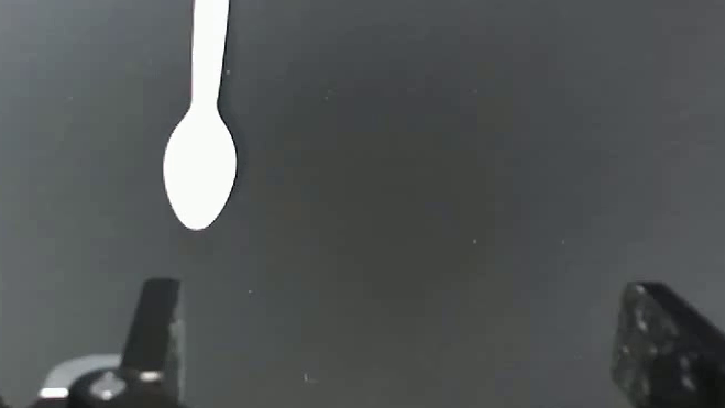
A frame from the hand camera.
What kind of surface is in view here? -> It is a plain, dark grey surface with a few tiny light specks.
I'd like the distance from the camera to the spoon at (201, 80). -> approx. 34.4 cm
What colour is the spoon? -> White
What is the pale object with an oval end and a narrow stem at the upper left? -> A spoon
